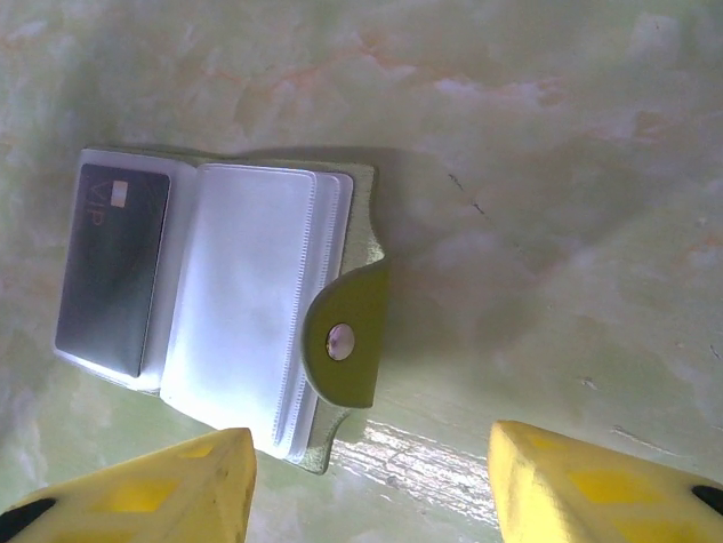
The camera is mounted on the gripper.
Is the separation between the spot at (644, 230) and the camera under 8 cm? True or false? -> false
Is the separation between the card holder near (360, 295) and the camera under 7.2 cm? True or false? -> false
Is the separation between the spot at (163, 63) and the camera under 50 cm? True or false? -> true
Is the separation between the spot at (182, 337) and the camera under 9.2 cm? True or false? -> false
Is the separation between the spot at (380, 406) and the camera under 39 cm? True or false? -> true
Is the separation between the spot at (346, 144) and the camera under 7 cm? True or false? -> false
